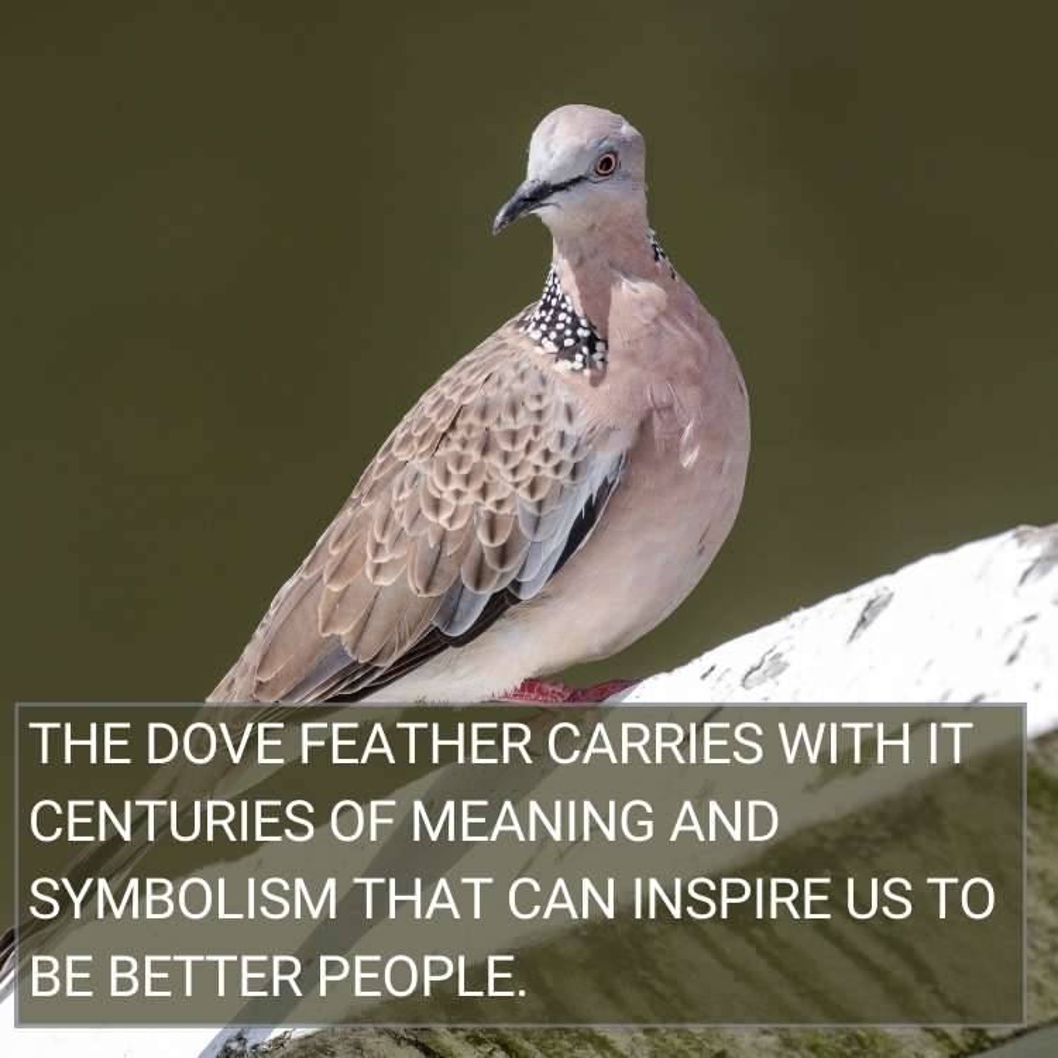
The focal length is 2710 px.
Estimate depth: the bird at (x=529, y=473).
About 70.7 centimetres.
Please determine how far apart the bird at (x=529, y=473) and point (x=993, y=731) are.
About 30.0 centimetres.
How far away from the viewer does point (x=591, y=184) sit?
About 67.7 centimetres.
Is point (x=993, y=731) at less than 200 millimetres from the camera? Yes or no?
No.
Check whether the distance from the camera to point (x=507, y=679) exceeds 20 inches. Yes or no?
Yes.
